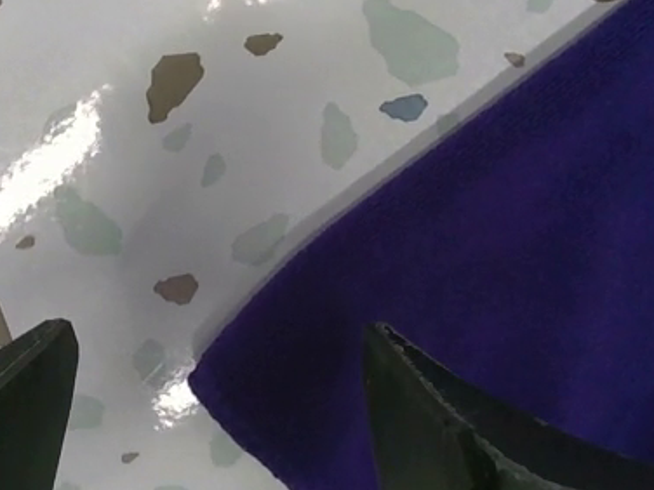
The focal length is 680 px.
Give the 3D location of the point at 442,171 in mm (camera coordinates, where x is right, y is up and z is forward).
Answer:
(27, 18, 166)

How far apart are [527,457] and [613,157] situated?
4.44 inches

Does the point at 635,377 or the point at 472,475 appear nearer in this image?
the point at 472,475

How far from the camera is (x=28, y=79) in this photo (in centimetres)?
15.5

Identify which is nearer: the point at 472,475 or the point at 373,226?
the point at 472,475

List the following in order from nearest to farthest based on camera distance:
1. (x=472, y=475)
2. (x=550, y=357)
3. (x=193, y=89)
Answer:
1. (x=472, y=475)
2. (x=193, y=89)
3. (x=550, y=357)

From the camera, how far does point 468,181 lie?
167 mm

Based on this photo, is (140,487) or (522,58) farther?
(140,487)

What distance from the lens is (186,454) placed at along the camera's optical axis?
0.617 feet

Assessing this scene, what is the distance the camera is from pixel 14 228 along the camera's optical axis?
0.539ft

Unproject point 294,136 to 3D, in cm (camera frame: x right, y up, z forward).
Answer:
(-0.8, 2.7, 16.6)

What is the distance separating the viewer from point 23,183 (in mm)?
161

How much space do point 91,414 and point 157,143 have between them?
77 millimetres

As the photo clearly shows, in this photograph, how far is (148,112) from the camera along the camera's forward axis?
0.160m

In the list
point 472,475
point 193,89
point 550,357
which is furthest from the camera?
point 550,357

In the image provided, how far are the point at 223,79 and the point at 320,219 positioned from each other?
1.68 inches

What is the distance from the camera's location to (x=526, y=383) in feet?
0.605

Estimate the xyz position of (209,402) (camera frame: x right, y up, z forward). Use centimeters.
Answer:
(-3.2, -4.2, 18.3)

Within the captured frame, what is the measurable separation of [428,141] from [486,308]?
45mm

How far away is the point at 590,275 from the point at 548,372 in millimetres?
28

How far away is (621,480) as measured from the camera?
7.0cm

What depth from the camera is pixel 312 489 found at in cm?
18.3

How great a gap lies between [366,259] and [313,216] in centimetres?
1.7
